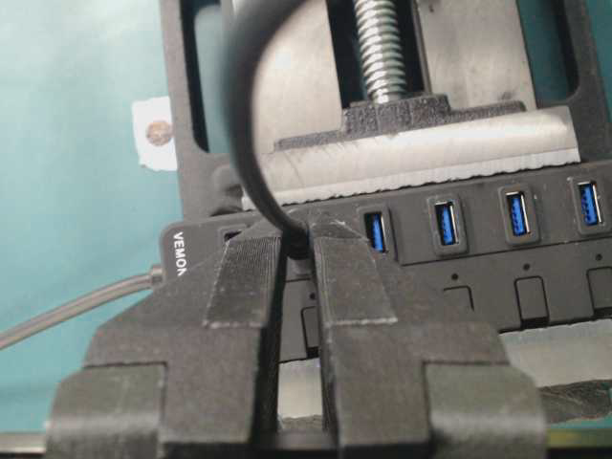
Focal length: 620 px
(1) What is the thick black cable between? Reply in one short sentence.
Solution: The thick black cable is between the two gripper fingers.
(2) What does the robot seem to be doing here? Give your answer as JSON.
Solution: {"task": "plugging a cable into or unplugging it from a USB hub"}
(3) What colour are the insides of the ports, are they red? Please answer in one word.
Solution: Blue
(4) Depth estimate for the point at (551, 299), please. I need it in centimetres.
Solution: 17.7
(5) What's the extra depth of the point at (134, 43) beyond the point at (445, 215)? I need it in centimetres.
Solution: 7.3
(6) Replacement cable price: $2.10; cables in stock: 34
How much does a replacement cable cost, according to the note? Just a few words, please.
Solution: $2.10 per cable
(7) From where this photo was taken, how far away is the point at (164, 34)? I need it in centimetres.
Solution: 24.7
